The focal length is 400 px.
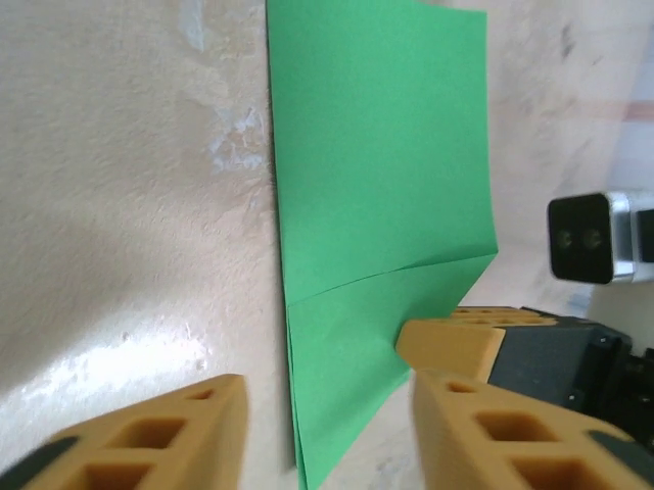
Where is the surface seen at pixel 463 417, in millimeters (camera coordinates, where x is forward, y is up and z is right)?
(68, -30, 24)

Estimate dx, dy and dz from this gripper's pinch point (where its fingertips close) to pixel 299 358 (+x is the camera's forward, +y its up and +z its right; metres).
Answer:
(0.064, -0.012, -0.010)

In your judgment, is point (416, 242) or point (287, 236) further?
point (416, 242)

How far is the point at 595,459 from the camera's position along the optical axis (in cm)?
5.6

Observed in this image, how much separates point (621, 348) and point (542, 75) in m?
0.206

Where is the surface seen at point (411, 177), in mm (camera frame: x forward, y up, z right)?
(174, 29, 39)

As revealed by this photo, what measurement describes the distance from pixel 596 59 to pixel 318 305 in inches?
15.21

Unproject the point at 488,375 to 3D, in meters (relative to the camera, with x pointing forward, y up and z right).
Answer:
(0.144, -0.048, 0.060)

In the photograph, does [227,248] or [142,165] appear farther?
[227,248]

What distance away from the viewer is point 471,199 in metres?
0.201

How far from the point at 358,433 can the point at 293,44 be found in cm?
17.3

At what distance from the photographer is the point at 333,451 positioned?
188 millimetres

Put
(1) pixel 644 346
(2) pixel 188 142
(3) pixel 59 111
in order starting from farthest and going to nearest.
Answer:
(1) pixel 644 346 > (2) pixel 188 142 > (3) pixel 59 111

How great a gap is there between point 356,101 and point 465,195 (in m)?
0.084

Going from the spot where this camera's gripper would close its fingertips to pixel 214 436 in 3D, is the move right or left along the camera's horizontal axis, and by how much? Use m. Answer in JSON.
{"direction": "left", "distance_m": 0.020}

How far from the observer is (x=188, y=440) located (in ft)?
0.208

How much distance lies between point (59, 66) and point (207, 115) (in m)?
0.035

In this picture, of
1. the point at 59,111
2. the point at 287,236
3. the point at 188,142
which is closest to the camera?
the point at 59,111

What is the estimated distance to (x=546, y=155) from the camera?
33.0 cm

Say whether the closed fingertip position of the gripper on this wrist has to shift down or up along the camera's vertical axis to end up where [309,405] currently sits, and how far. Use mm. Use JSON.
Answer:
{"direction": "down", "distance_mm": 35}

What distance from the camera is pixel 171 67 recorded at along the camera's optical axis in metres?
0.097

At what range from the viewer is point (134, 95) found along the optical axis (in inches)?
3.66

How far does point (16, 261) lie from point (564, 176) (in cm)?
43.6

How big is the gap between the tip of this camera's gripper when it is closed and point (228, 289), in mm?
49

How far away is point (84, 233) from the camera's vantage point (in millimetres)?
93

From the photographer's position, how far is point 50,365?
0.310ft

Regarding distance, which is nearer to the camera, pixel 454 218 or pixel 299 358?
pixel 299 358
